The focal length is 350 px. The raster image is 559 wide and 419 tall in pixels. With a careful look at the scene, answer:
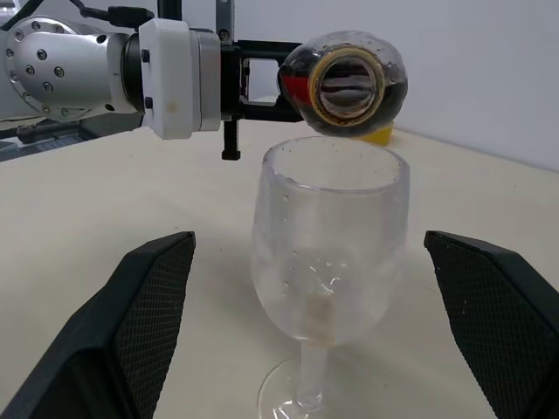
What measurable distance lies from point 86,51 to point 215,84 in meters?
0.09

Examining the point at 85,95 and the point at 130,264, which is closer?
the point at 130,264

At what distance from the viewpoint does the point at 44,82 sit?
0.22m

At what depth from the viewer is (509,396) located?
6.7 centimetres

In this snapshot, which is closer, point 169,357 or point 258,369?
point 169,357

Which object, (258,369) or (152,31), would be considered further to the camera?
(258,369)

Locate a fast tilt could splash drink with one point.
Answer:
[348, 90]

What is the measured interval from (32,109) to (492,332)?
11.02 inches

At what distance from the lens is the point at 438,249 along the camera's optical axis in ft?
0.32

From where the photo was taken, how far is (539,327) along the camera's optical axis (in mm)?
61

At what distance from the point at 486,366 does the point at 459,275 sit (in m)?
0.02

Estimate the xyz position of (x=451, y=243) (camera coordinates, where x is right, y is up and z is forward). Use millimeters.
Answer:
(47, -9, 91)

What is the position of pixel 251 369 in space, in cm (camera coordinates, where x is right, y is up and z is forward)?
(-1.7, -12.5, 26.7)

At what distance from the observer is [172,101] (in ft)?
0.59

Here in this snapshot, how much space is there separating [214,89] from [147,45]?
40 mm

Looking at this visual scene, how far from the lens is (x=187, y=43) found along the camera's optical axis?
0.17 meters

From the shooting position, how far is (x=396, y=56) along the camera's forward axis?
157 millimetres

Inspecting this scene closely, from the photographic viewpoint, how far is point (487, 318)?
74 mm
